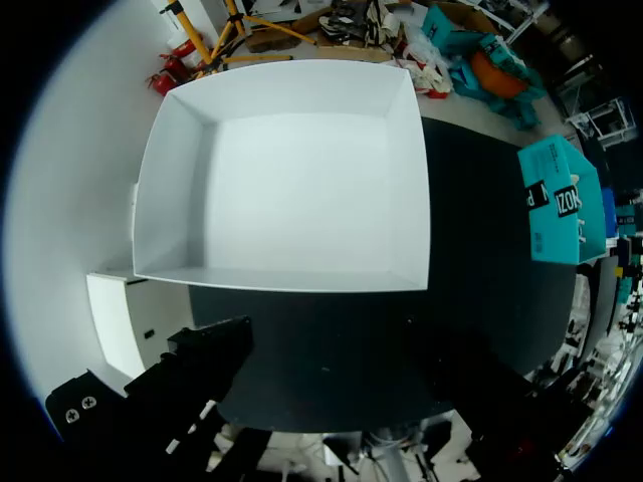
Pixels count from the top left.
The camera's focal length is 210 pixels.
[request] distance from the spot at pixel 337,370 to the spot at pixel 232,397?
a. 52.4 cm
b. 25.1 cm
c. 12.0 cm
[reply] b. 25.1 cm
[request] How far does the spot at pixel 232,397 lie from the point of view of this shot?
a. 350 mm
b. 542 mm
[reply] a. 350 mm
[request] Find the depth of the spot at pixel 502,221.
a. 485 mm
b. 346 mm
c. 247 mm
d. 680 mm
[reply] b. 346 mm
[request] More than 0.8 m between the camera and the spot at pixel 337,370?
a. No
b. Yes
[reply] a. No
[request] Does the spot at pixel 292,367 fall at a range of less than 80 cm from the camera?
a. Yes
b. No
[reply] a. Yes
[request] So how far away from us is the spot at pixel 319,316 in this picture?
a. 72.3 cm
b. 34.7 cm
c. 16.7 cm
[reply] b. 34.7 cm
